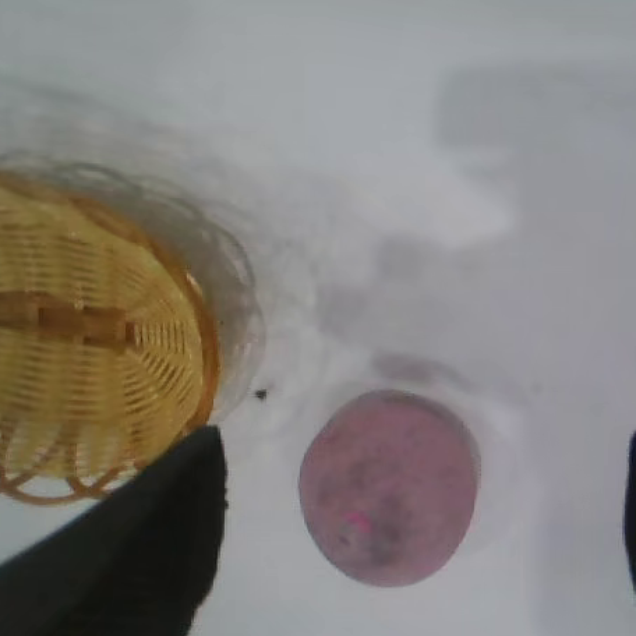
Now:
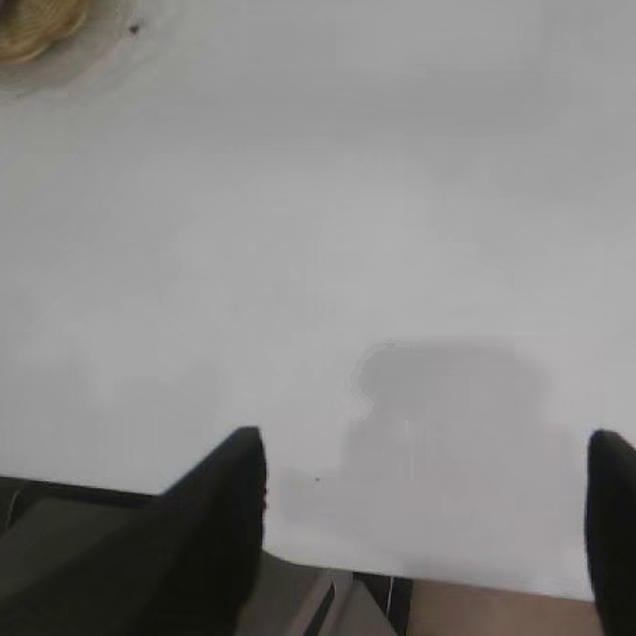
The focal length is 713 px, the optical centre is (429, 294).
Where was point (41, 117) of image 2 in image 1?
hidden
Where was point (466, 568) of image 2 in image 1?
out of view
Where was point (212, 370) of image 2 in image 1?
out of view
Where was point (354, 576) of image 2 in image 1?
out of view
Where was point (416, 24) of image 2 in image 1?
[610, 453]
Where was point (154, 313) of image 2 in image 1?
out of view
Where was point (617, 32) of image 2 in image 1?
out of view
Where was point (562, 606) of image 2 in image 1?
out of view
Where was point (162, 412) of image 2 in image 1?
out of view
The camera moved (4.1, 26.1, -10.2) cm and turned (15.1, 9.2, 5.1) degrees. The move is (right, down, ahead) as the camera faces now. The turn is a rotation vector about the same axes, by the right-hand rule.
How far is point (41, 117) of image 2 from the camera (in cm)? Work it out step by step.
Match in image 1: hidden, so can't triangulate
Depth ≈ 35.8 cm
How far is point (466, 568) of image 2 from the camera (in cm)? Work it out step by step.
Match in image 1: out of view, so can't triangulate
Depth ≈ 32.1 cm
